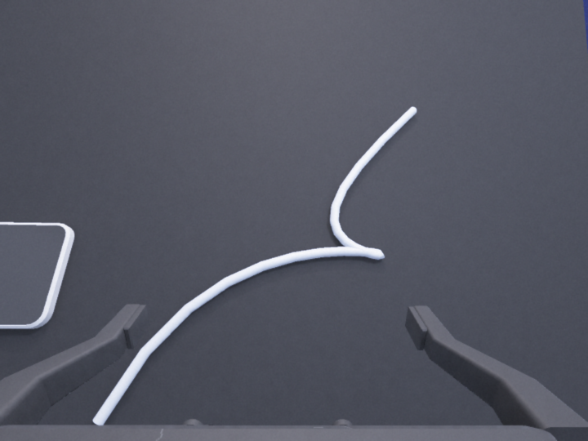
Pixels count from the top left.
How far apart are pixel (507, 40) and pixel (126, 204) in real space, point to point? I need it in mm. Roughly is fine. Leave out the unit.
423
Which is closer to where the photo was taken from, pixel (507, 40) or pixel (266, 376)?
pixel (266, 376)
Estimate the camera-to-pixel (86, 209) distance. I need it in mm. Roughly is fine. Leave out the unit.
241
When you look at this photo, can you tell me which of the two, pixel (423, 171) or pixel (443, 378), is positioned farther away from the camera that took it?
pixel (423, 171)
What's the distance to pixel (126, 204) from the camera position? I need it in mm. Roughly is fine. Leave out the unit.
245
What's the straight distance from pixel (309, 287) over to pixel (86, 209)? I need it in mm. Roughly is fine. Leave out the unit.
183
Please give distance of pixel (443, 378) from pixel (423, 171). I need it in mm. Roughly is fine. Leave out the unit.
162
